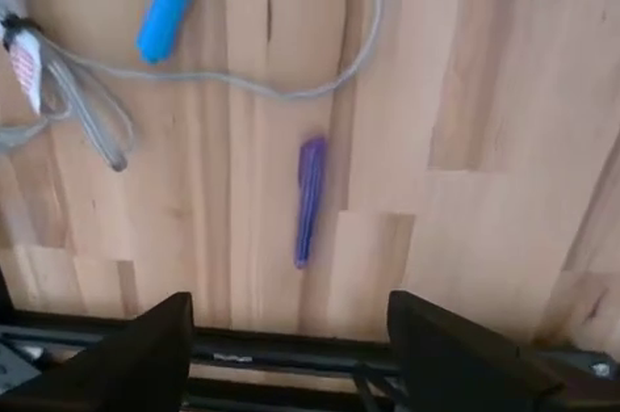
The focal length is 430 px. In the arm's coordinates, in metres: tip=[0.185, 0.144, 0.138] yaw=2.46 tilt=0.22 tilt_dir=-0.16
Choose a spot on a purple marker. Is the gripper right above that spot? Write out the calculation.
Purple marker: at (310, 198)
Going straight down, the gripper lands at: (324, 158)
Error right in the image ≈ -0.007 m
Error up in the image ≈ -0.023 m
Image right, in the arm's axes = (cos(yaw), sin(yaw)) = (cos(2.46), sin(2.46)) = (-0.777, 0.630)
Image up, in the arm's axes = (-sin(yaw), cos(yaw)) = (-0.630, -0.777)
Move = error right · image right + error up · image up = -0.007 · (-0.777, 0.630) + (-0.023) · (-0.630, -0.777) = (0.020, 0.013) m
Target = tip + move = (0.185, 0.144) + (0.020, 0.013) = (0.205, 0.157) m
Distance to move = √(0.020² + 0.013²) = 0.024 m
Lined up (within 0.02 m)? 0.024 ≥ 0.02, so no
